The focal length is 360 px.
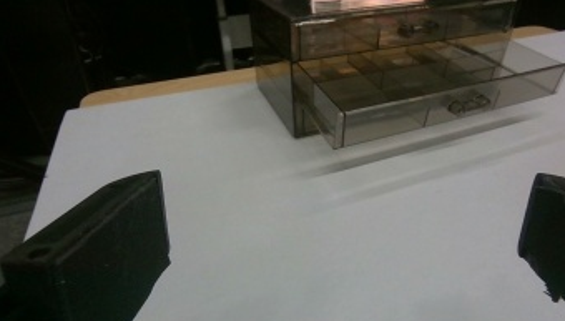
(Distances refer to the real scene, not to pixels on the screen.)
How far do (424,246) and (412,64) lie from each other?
0.183 meters

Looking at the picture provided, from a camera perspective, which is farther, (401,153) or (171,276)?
(401,153)

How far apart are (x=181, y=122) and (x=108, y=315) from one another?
0.321 metres

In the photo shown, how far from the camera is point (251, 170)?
0.299 meters

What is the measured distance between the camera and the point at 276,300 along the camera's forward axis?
0.199 m

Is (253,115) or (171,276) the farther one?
(253,115)

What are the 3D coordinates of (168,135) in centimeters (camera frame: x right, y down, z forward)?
(-10.8, -2.4, 35.4)

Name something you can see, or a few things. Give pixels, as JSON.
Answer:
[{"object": "smoky clear drawer box", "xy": [389, 50]}]

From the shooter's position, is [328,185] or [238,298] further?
[328,185]

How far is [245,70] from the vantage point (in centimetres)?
53.5

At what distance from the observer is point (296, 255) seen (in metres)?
0.224

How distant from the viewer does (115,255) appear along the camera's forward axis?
2.76 inches

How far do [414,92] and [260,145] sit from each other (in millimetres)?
154

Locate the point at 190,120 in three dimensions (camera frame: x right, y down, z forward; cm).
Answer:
(-9.2, -4.0, 37.5)

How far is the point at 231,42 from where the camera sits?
1.737 m

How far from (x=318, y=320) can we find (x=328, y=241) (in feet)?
0.180

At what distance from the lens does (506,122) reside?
0.337 metres

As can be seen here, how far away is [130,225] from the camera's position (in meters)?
0.075
